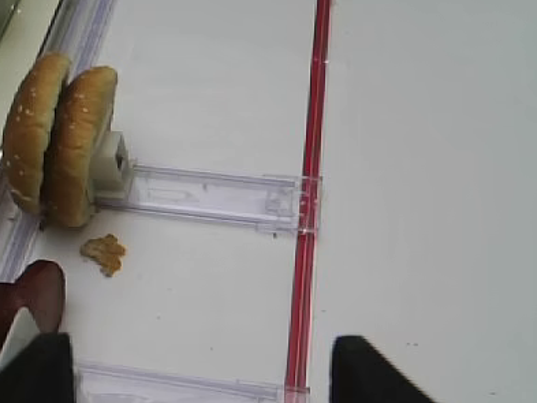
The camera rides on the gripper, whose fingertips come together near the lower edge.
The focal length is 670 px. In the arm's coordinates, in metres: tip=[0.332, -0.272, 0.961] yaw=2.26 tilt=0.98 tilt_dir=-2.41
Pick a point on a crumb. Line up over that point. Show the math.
Crumb: pixel (104, 250)
Where the gripper would land: below the image
Offset right in the image ≈ -0.066 m
Offset up in the image ≈ 0.154 m
Image right, in the arm's axes = (cos(yaw), sin(yaw)) = (cos(2.26), sin(2.26)) = (-0.636, 0.772)
Image up, in the arm's axes = (-sin(yaw), cos(yaw)) = (-0.772, -0.636)
Move = offset right * image right + offset up * image up = -0.066 * (-0.636, 0.772) + 0.154 * (-0.772, -0.636) = (-0.077, -0.149) m
New position = tip + move = (0.332, -0.272) + (-0.077, -0.149) = (0.255, -0.421) m
Distance to move = sqrt((-0.077)^2 + (-0.149)^2) = 0.168 m
Already lined up (within 0.02 m)? 0.168 >= 0.02, so no
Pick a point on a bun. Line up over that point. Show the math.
Bun: pixel (30, 116)
Where the gripper would land: below the image
Offset right in the image ≈ -0.088 m
Offset up in the image ≈ 0.175 m
Image right, in the arm's axes = (cos(yaw), sin(yaw)) = (cos(2.26), sin(2.26)) = (-0.636, 0.772)
Image up, in the arm's axes = (-sin(yaw), cos(yaw)) = (-0.772, -0.636)
Move = offset right * image right + offset up * image up = -0.088 * (-0.636, 0.772) + 0.175 * (-0.772, -0.636) = (-0.079, -0.179) m
New position = tip + move = (0.332, -0.272) + (-0.079, -0.179) = (0.253, -0.451) m
Distance to move = sqrt((-0.079)^2 + (-0.179)^2) = 0.196 m
Already lined up (within 0.02 m)? 0.196 >= 0.02, so no
